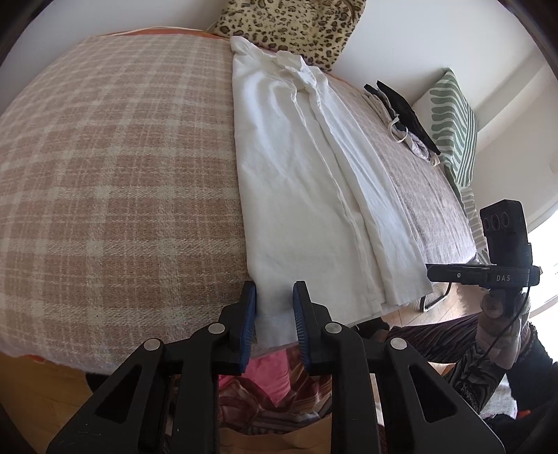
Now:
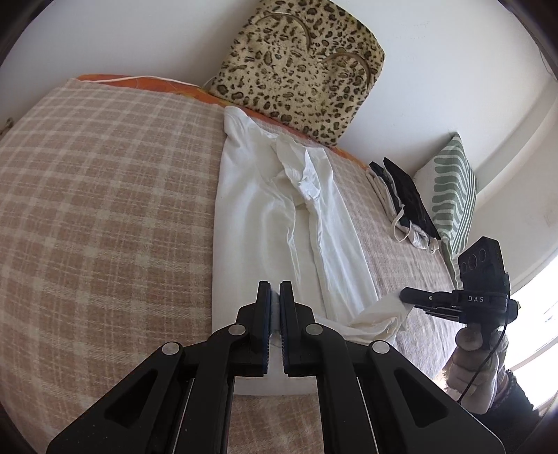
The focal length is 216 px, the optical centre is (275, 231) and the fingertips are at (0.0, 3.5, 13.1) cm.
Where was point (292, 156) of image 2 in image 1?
[292, 64]
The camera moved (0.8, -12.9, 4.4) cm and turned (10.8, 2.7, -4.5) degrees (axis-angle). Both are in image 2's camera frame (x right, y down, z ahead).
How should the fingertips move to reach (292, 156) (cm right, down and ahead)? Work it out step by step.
Same point in image 1: (292, 64)
Lens distortion: too large to triangulate
Depth ≈ 31.1 cm
Right of the camera ≈ 2.6 cm
Down from the camera ≈ -11.3 cm
From the fingertips = (right, down, depth) − fingertips = (2.6, -11.3, 31.1) − (0.0, 3.5, 13.1) = (2.6, -14.8, 18.0) cm
Would the fingertips close on that exact spot? no
